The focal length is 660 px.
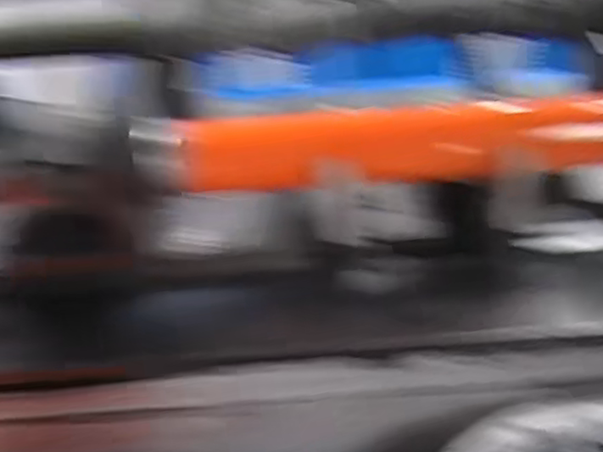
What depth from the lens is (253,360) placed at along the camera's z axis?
0.62m

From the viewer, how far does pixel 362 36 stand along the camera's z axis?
38.0 cm

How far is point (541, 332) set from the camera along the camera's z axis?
0.53m

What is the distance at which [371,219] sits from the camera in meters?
0.55

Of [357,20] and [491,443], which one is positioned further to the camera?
[491,443]

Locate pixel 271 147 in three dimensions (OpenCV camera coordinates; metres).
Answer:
(-0.021, -0.058, 0.506)

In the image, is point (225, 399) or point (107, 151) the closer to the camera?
point (107, 151)

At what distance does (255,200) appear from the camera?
1.921 feet

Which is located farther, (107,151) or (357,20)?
(107,151)

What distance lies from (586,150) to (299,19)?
252 mm

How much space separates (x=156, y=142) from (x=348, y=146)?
141 mm

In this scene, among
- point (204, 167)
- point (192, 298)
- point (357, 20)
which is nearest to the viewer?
point (357, 20)

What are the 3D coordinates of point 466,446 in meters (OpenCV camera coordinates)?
(0.132, 0.175, 0.508)

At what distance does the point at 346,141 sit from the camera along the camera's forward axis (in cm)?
50.9

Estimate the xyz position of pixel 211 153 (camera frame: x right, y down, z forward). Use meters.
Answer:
(-0.064, -0.052, 0.497)

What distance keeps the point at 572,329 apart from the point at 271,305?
261 mm

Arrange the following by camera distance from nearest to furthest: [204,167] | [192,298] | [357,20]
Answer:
[357,20] < [204,167] < [192,298]

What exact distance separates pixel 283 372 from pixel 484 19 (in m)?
0.37

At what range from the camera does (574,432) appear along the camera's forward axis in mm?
552

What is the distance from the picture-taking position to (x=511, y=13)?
36.8 cm

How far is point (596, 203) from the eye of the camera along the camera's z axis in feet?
1.99

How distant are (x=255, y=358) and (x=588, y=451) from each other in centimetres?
31.2

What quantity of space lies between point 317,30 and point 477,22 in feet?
0.29
